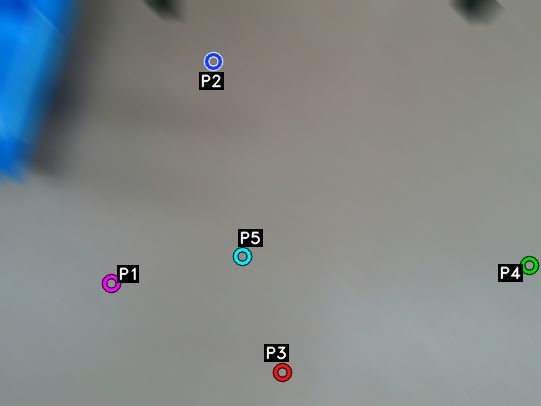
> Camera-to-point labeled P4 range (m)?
0.603 m
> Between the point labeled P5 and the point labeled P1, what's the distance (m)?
0.160 m
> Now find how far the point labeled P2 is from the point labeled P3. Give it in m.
0.405 m
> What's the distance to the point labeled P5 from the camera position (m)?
0.595 m
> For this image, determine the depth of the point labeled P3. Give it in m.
0.577 m
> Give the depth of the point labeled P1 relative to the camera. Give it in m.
0.587 m
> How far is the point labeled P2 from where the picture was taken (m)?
0.632 m
